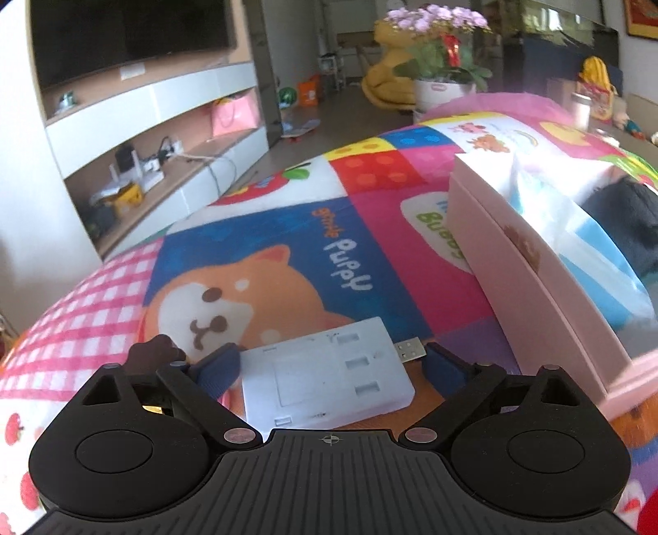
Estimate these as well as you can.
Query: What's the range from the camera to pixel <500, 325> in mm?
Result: Roughly 161 mm.
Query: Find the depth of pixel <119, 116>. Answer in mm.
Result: Roughly 856 mm.
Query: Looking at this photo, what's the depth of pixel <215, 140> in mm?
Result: Roughly 1768 mm.
